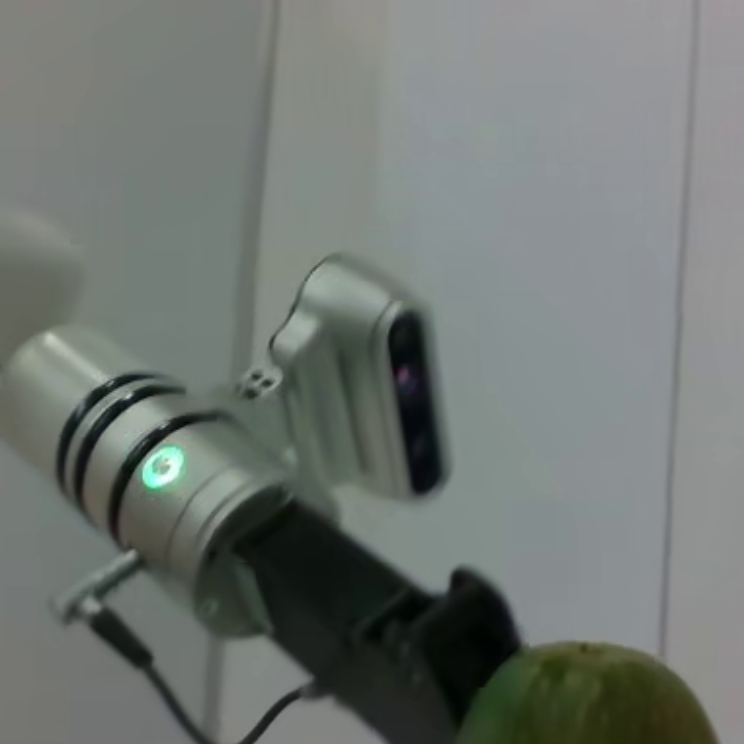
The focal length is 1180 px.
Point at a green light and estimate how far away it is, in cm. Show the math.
Location: (163, 467)
Opposite edges: (145, 485), (180, 451)
Size in the image = sqrt((180 - 145)^2 + (485 - 451)^2) = 49 px
Physical size ≈ 1.6 cm
Distance = focal length * physical size / size in the image = 1180 * 1.6 / 49 = 38.5 cm
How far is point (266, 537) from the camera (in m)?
0.37
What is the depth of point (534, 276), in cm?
75.4
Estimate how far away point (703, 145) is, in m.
0.62
